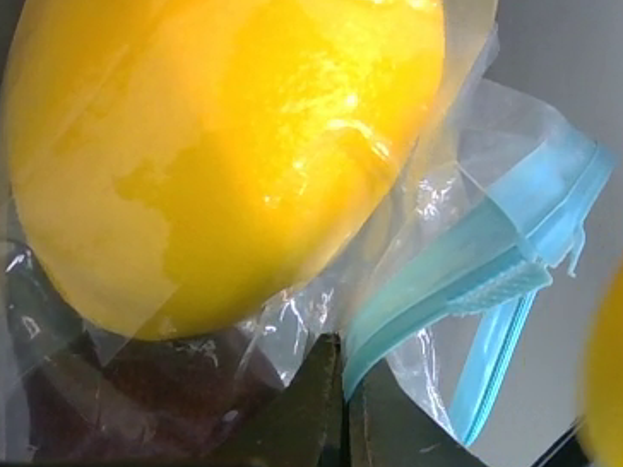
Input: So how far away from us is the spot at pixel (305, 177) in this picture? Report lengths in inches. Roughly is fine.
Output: 4 in
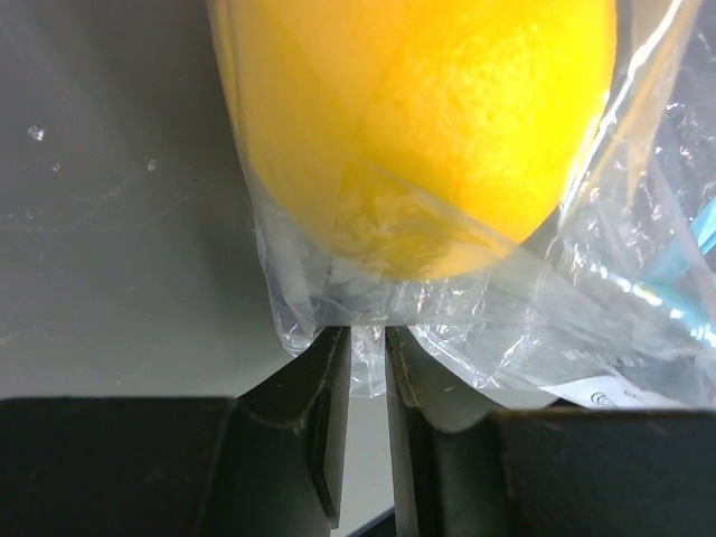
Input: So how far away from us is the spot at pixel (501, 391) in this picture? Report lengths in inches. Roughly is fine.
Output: 9 in
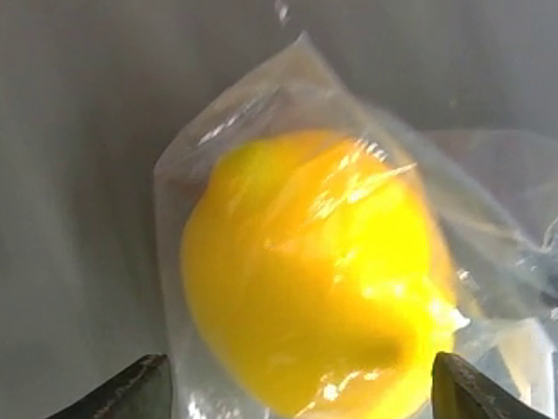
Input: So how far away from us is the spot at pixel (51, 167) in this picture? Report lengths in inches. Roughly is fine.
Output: 7 in
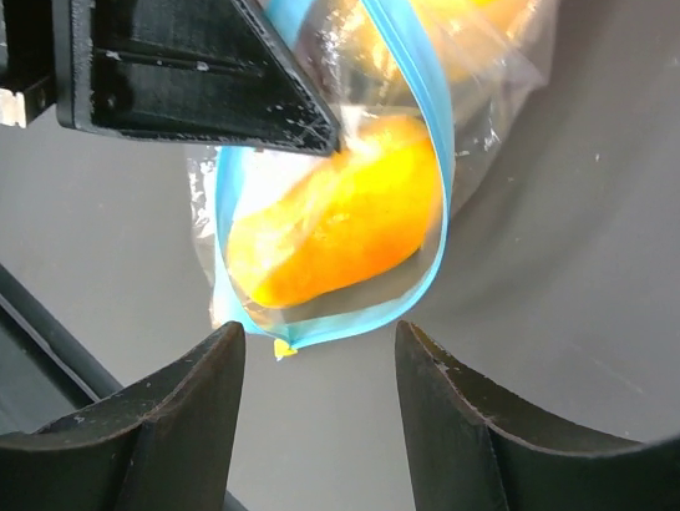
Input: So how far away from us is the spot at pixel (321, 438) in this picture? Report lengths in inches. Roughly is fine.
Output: 10 in
